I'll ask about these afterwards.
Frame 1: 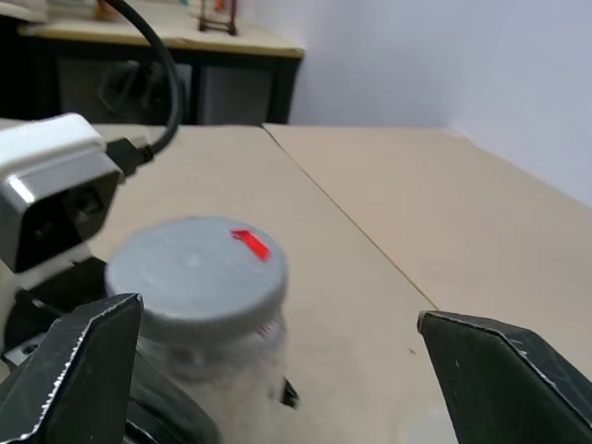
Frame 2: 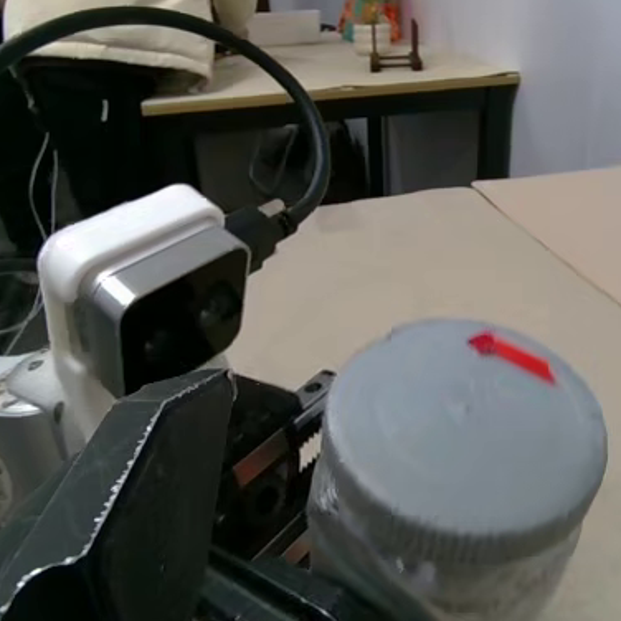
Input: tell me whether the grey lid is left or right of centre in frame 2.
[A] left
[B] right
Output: [B] right
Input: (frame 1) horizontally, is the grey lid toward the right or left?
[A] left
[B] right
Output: [A] left
